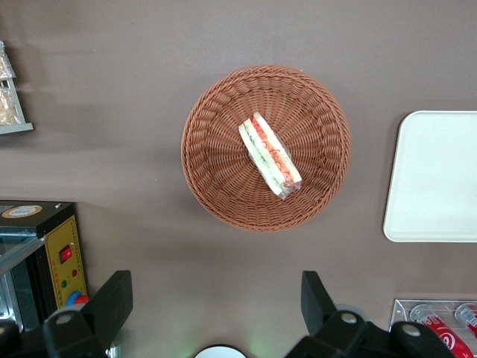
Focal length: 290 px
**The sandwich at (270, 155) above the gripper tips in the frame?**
Yes.

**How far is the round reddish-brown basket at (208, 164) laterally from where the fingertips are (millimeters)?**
47 mm to the left.

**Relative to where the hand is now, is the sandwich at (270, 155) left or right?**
Looks like right.

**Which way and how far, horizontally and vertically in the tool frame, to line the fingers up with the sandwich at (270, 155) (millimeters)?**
Go 61 mm to the right and 45 mm up.

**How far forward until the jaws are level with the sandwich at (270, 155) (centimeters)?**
The sandwich at (270, 155): 30.9 cm.

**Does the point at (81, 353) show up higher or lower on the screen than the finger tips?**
The point at (81, 353) is lower in the image.

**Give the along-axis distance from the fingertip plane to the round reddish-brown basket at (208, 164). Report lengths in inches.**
Approx. 15.7 in.

